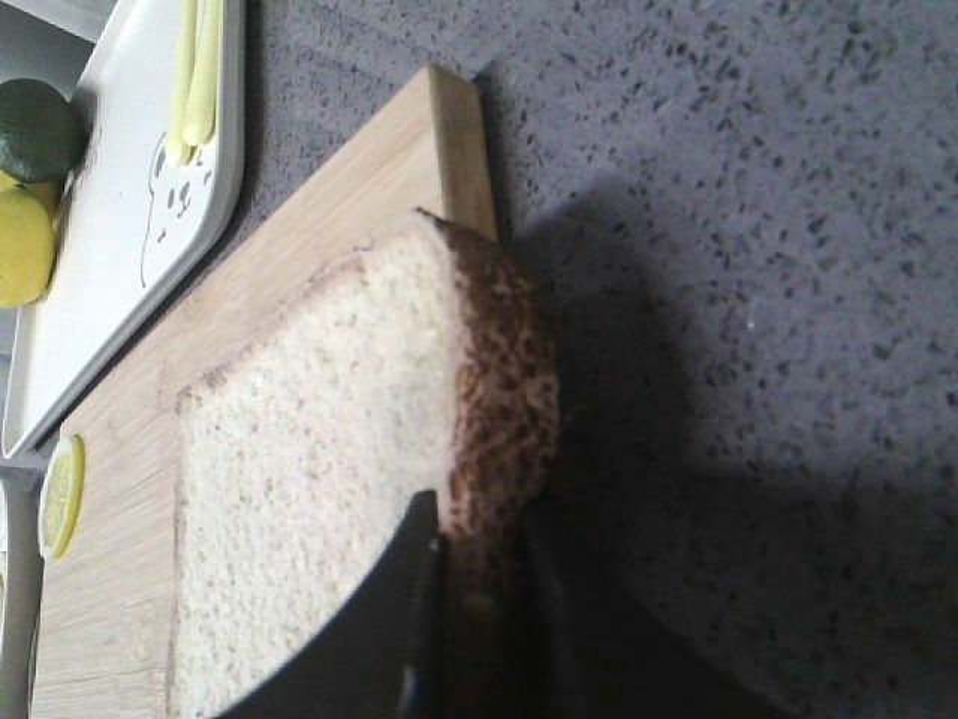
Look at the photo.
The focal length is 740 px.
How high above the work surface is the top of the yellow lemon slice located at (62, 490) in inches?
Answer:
roughly 0.8 inches
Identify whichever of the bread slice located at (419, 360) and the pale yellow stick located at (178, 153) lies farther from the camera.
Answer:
the pale yellow stick
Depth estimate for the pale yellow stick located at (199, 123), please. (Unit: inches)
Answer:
roughly 13.3 inches
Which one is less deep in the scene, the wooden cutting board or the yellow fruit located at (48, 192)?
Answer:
the wooden cutting board
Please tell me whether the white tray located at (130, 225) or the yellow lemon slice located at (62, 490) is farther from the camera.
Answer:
the white tray
